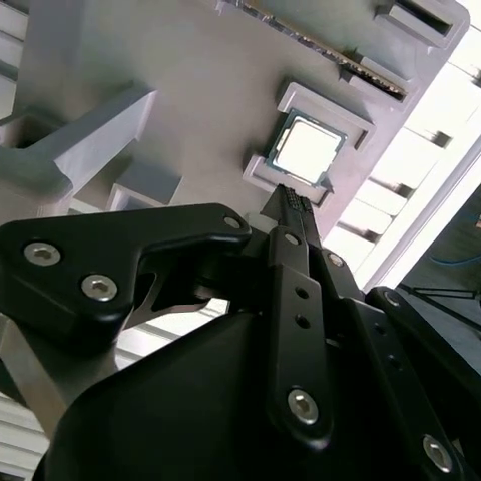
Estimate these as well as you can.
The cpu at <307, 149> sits 234mm from the camera.
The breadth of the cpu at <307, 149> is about 35mm.
